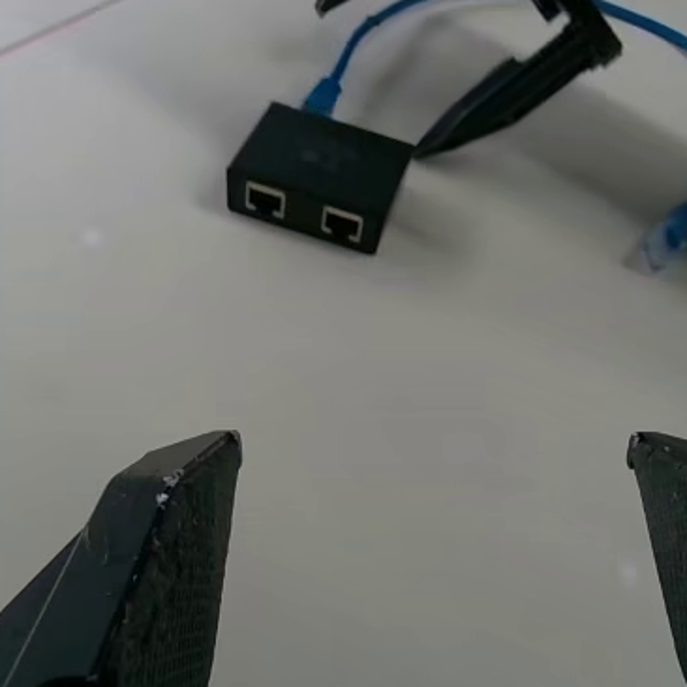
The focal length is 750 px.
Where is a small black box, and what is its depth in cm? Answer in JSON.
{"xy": [314, 175], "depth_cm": 24.3}
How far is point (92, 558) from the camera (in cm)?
6.7
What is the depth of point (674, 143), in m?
0.306
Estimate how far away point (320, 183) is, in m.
0.241
